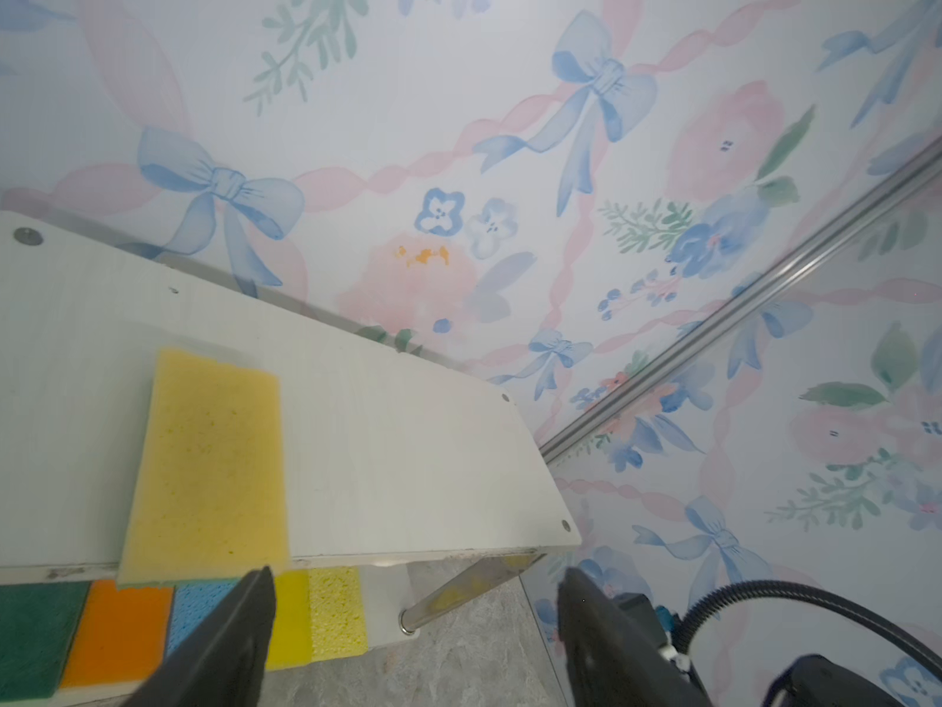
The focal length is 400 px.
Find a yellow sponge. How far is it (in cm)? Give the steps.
Location: (212, 464)
Edges: (202, 579), (239, 367)
Size in the image = √((239 - 202)² + (579 - 367)²) = 215 px
True size ≈ 11.7 cm
Distance = focal length · true size / size in the image = 400 · 11.7 / 215 = 21.8 cm
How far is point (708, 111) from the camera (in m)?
0.46
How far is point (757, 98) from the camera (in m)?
0.46
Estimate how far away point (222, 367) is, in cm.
24.9
